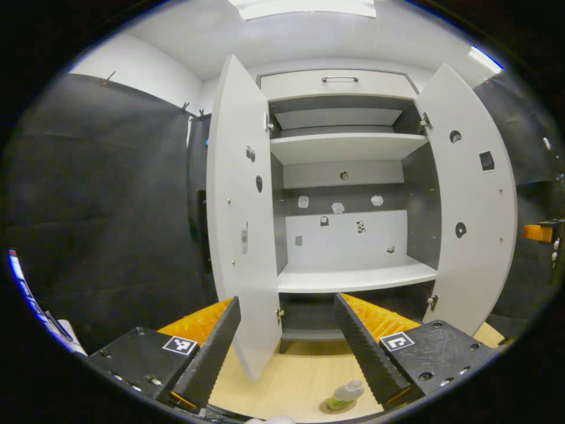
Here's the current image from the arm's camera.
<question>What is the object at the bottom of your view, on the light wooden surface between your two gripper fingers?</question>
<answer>It is a small bottle-like container with a greyish top and a yellow-green lower part.</answer>
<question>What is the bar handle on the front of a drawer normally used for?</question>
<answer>It is normally used for pulling the drawer open and pushing it shut.</answer>
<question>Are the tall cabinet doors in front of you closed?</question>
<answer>No, they are open.</answer>
<question>Does pixel x=292, y=151 or pixel x=251, y=104 sit farther from the camera? Tell me briefly.</question>
<answer>Looks like pixel x=292, y=151.</answer>
<question>Tell me how far into the scene the white cabinet at x=344, y=147 sits, measured from the camera. Measure in mm. Answer in a sentence.</question>
<answer>Its depth is about 508 mm.</answer>
<question>Of pixel x=200, y=290 and the cabinet shelves at x=356, y=277, which is a longer way from the camera? Answer in a sentence.</question>
<answer>That's pixel x=200, y=290.</answer>
<question>Which of pixel x=429, y=152 and pixel x=402, y=167 is at the front, depth-wise? Tell me briefly.</question>
<answer>Pixel x=429, y=152, by the look of it.</answer>
